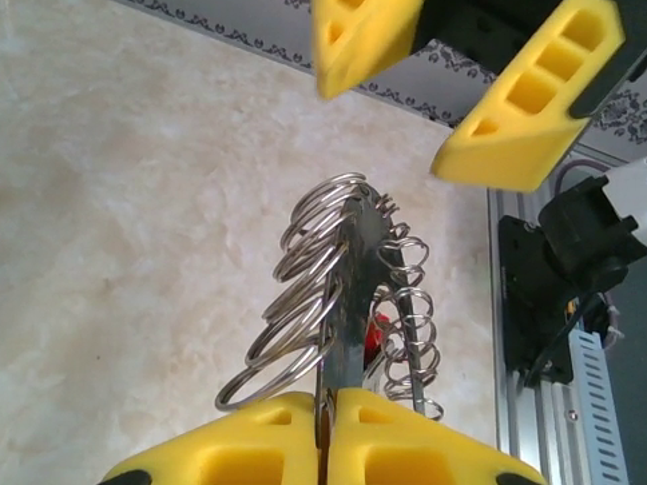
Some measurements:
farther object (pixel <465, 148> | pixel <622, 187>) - Pixel <622, 187>
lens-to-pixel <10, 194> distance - 0.46 metres
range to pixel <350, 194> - 0.12 metres
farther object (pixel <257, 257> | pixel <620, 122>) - Pixel <620, 122>
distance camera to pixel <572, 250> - 0.48 metres
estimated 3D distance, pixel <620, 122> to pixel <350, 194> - 0.77 metres
